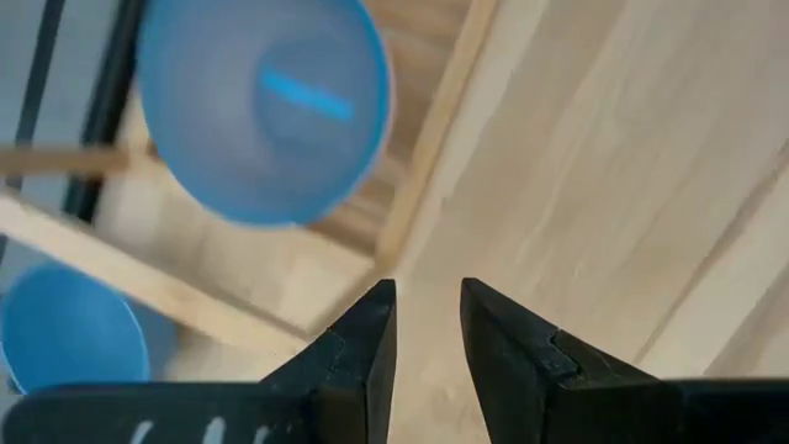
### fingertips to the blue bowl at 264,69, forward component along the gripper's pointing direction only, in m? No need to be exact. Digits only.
0.23

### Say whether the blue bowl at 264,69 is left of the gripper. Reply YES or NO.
YES

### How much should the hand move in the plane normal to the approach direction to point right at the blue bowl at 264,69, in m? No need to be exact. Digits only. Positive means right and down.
-0.11, -0.06

